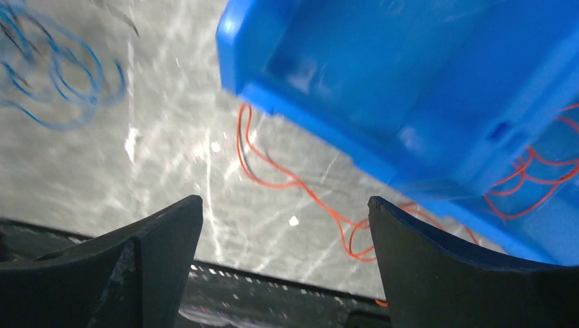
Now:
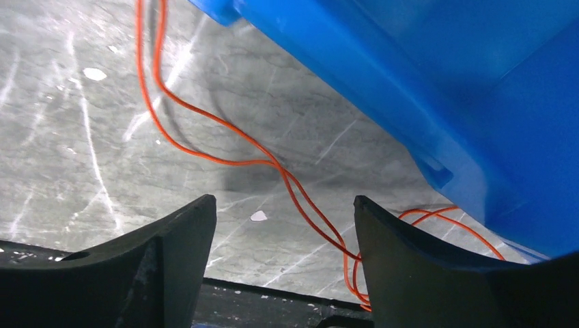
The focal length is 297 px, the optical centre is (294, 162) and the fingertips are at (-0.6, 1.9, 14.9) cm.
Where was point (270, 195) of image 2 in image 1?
[298, 205]
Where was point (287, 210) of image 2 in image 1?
[310, 216]
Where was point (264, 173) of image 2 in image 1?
[294, 191]
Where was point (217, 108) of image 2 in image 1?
[268, 157]
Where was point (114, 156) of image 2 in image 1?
[218, 188]
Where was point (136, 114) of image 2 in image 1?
[232, 164]
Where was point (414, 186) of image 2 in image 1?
[380, 192]
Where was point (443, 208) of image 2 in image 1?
[405, 204]
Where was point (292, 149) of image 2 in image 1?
[307, 175]
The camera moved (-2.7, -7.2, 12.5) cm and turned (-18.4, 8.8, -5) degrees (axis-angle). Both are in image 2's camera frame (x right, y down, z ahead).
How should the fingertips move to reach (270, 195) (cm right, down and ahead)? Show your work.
Match in image 1: (298, 205)
Lens distortion: small
With the camera's turn undone = (298, 205) rotated by (18.4, -8.8, 5) degrees = (252, 107)
Shift in y = 107 - 195 = -88 px
Pixels from centre = 107 - 162 = -55 px
Depth = (focal length × move down - pixels from centre × move ahead) / shift = (297 × (-7.2) - (-55) × 12.5) / (-88) = (-2138.4 - (-687.5)) / (-88) = -1450.9 / (-88) = 16.5 cm
Right of the camera = (x - centre x) × depth / focal length = (270 - 294) × 16.5 / 297 = -1.3 cm
Down from the camera = (y - centre y) × depth / focal length = (195 - 162) × 16.5 / 297 = 1.8 cm
Offset = (right, down, depth) - fingertips = (-1.3, 1.8, 16.5) - (-0.6, 1.9, 14.9) = (-0.7, -0.1, 1.6) cm
Would closing now pinch that exact spot? maybe
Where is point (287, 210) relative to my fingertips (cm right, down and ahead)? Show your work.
Match in image 1: (310, 216)
Lens distortion: small
With the camera's turn undone = (310, 216) rotated by (18.4, -8.8, 5) degrees = (263, 119)
Shift in y = 119 - 210 = -91 px
Pixels from centre = 119 - 162 = -43 px
Depth = (focal length × move down - pixels from centre × move ahead) / shift = (297 × (-7.2) - (-43) × 12.5) / (-91) = (-2138.4 - (-537.5)) / (-91) = -1600.9 / (-91) = 17.6 cm
Right of the camera = (x - centre x) × depth / focal length = (287 - 294) × 17.6 / 297 = -0.4 cm
Down from the camera = (y - centre y) × depth / focal length = (210 - 162) × 17.6 / 297 = 2.8 cm
Offset = (right, down, depth) - fingertips = (-0.4, 2.8, 17.6) - (-0.6, 1.9, 14.9) = (0.2, 0.9, 2.7) cm
Would closing now pinch that exact spot? no
